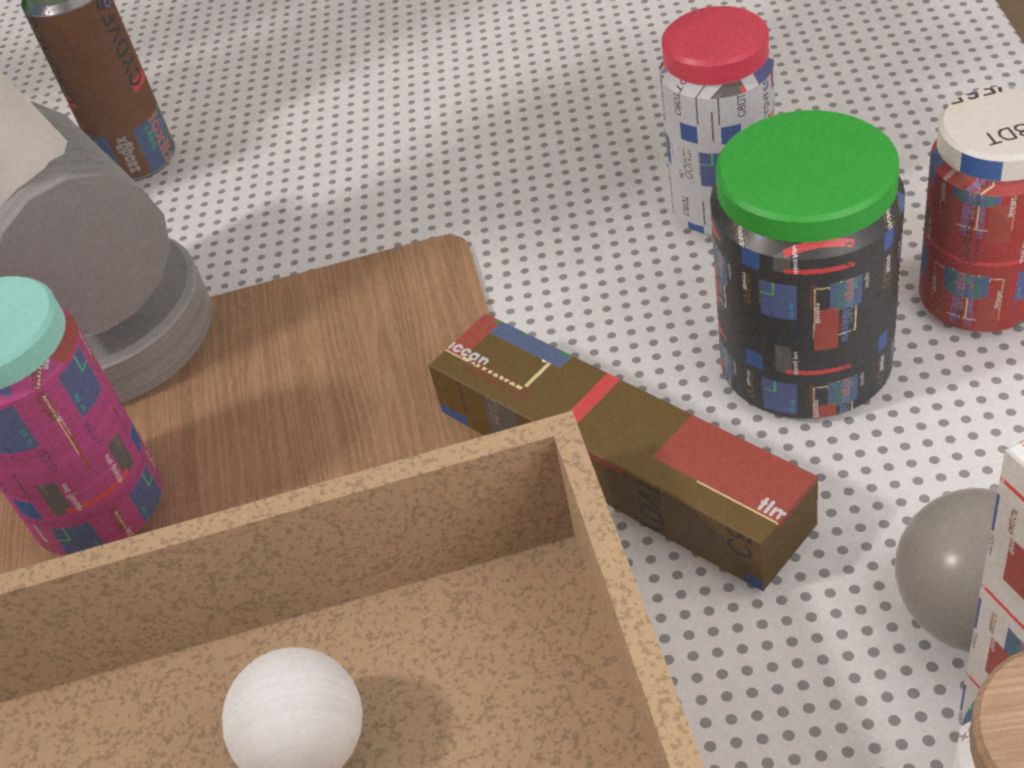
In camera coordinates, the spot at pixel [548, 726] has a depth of 54.1 cm.
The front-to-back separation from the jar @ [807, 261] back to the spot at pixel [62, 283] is 10.6 cm.
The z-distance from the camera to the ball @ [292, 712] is 50.4 cm.
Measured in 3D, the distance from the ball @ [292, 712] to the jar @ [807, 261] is 28.4 cm.
